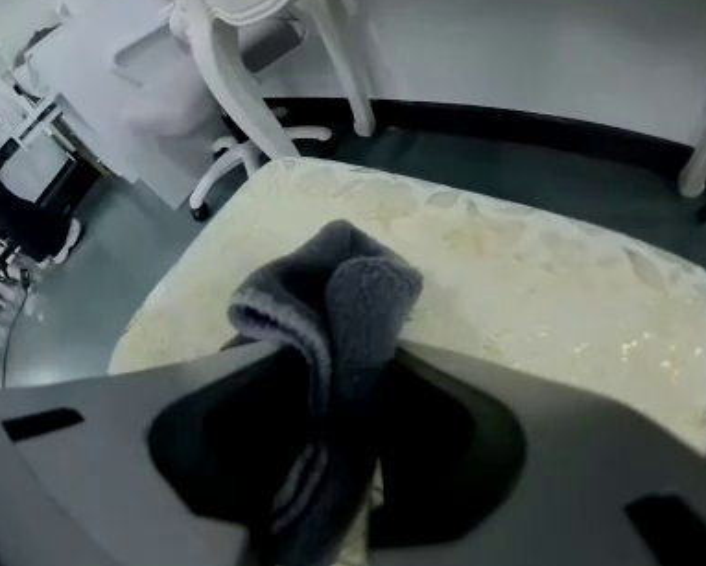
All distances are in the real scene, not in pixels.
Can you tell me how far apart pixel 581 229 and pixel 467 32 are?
630mm

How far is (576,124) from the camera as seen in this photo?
0.50 meters

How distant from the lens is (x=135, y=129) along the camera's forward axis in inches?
20.38

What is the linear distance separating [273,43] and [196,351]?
69.3cm

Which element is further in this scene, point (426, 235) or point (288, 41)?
point (288, 41)

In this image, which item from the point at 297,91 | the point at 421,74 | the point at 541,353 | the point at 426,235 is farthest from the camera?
the point at 297,91

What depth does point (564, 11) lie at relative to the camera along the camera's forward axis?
29.5 centimetres

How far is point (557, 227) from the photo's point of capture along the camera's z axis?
12.4cm

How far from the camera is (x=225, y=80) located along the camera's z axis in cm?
34.8

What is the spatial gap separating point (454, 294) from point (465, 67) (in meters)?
0.69

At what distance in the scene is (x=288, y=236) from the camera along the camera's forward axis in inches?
6.60

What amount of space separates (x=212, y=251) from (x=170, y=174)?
96.4 cm

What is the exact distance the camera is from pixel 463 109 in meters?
0.63

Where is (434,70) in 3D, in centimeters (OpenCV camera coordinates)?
(22.2, -53.5, 56.5)

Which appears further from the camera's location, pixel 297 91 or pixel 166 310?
pixel 297 91

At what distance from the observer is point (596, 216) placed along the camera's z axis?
1.707 feet

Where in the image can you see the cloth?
[336, 294]

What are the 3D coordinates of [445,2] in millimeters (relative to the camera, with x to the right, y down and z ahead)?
(216, -590, 389)
